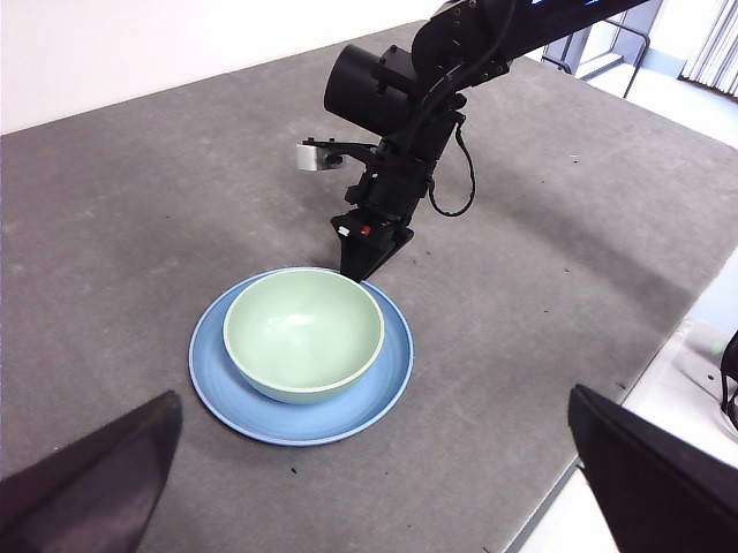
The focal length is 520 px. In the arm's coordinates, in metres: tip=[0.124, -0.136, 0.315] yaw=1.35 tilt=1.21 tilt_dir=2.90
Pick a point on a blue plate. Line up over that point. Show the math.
Blue plate: at (255, 415)
Spot straight below the gripper: below the image
Error right in the image ≈ -0.088 m
Error up in the image ≈ 0.185 m
Image right, in the arm's axes = (cos(yaw), sin(yaw)) = (cos(1.35), sin(1.35)) = (0.219, 0.976)
Image up, in the arm's axes = (-sin(yaw), cos(yaw)) = (-0.976, 0.219)
Move = error right · image right + error up · image up = -0.088 · (0.219, 0.976) + 0.185 · (-0.976, 0.219) = (-0.200, -0.045) m
Goal = tip + move = (0.124, -0.136) + (-0.200, -0.045) = (-0.076, -0.181) m
Length of the move = √((-0.200)² + (-0.045)²) = 0.205 m
Lined up to begin with (within 0.02 m)? 0.205 ≥ 0.02, so no
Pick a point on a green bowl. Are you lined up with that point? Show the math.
Green bowl: at (303, 331)
Spot straight below the gripper: below the image
Error right in the image ≈ -0.056 m
Error up in the image ≈ 0.278 m
Image right, in the arm's axes = (cos(yaw), sin(yaw)) = (cos(1.35), sin(1.35)) = (0.219, 0.976)
Image up, in the arm's axes = (-sin(yaw), cos(yaw)) = (-0.976, 0.219)
Move = error right · image right + error up · image up = -0.056 · (0.219, 0.976) + 0.278 · (-0.976, 0.219) = (-0.284, 0.006) m
Goal = tip + move = (0.124, -0.136) + (-0.284, 0.006) = (-0.160, -0.130) m
Length of the move = √((-0.284)² + 0.006²) = 0.284 m
Lined up (within 0.02 m)? 0.284 ≥ 0.02, so no
